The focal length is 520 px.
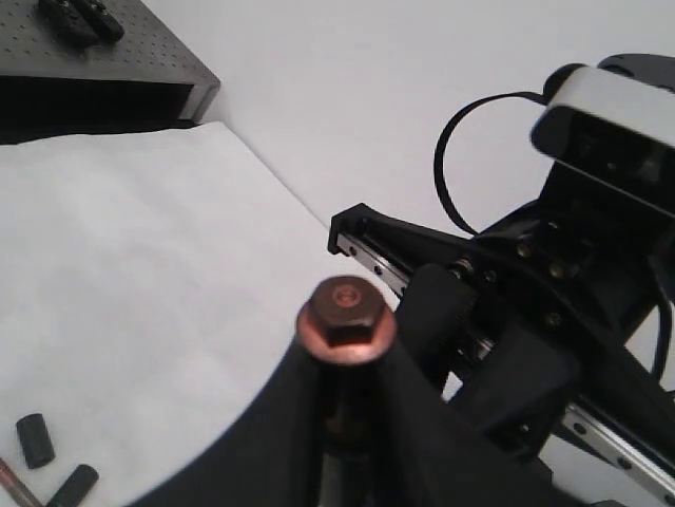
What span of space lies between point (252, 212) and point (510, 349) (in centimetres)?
64.2

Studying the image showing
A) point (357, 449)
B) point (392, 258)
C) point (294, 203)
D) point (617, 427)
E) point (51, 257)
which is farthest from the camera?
point (294, 203)

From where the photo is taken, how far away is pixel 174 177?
2.352 ft

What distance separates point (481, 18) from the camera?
0.683m

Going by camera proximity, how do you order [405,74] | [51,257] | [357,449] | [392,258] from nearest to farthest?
1. [357,449]
2. [392,258]
3. [51,257]
4. [405,74]

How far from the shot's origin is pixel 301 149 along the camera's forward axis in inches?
33.70

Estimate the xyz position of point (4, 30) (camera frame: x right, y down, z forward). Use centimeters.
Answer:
(-38.6, -23.3, 60.9)

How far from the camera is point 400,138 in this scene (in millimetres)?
775

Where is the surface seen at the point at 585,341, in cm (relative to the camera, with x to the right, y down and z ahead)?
(8.0, 3.6, 17.0)

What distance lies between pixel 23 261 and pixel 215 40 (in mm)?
528

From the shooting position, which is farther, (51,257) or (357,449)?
(51,257)

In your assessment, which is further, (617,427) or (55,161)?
(55,161)

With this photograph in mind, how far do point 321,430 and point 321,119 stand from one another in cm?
75.7

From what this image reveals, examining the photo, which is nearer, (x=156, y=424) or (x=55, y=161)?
(x=156, y=424)

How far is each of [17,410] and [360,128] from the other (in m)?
0.569

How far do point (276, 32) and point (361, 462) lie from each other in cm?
80.6

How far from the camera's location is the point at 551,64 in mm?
661

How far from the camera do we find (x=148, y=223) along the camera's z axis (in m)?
0.621

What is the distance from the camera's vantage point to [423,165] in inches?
30.30

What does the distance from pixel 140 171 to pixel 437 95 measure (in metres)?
0.415

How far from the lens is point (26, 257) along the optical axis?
489 mm

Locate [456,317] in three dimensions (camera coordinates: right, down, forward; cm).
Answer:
(3.9, 2.9, 17.4)

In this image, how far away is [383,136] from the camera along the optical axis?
0.786m
